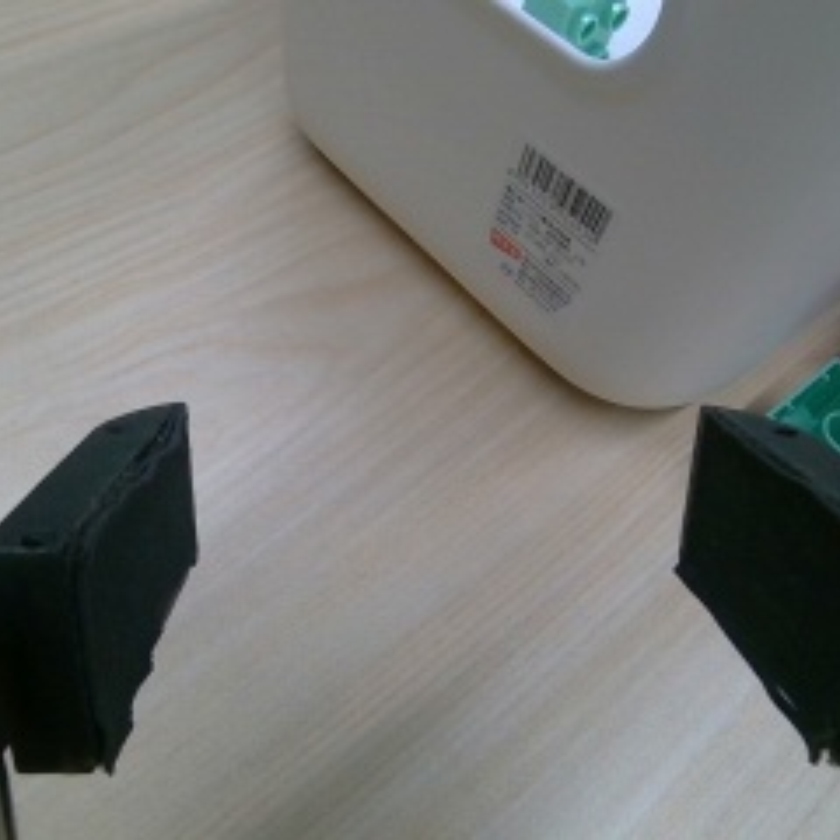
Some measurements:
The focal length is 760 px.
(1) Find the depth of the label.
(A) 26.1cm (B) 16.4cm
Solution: B
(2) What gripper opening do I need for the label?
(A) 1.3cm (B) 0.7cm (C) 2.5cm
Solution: C
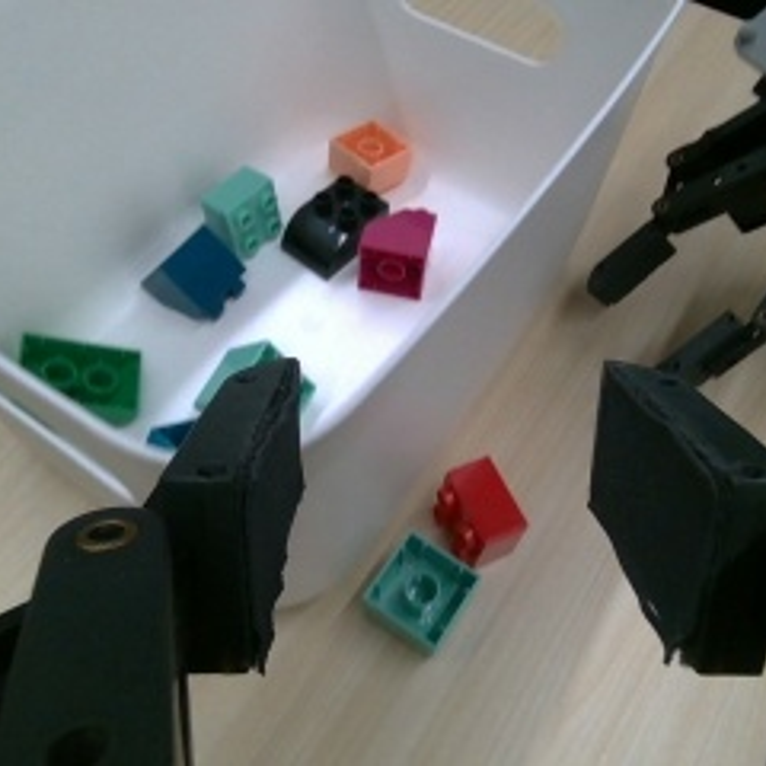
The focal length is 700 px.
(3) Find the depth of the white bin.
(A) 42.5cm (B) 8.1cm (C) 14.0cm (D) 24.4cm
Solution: D
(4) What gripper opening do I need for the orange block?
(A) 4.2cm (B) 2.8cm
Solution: A
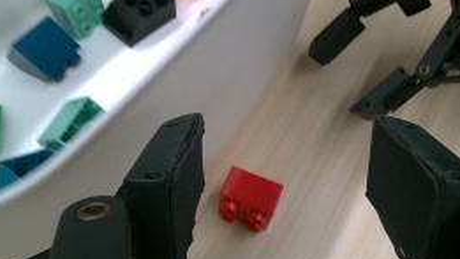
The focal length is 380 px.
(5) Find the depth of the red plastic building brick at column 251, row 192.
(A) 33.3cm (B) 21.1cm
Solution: B
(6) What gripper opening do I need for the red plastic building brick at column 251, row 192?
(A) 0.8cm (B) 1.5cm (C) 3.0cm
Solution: C
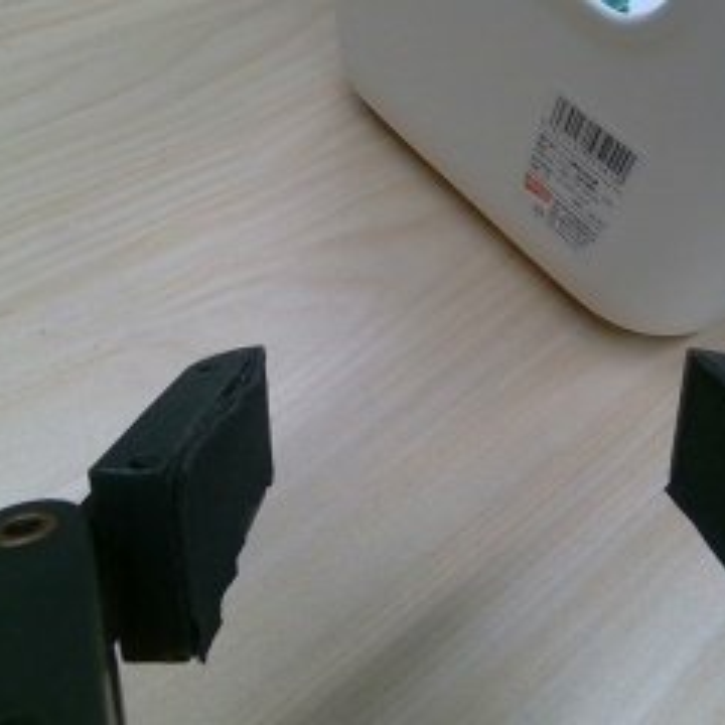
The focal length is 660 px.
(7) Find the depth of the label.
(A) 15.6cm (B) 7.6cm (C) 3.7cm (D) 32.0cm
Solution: A
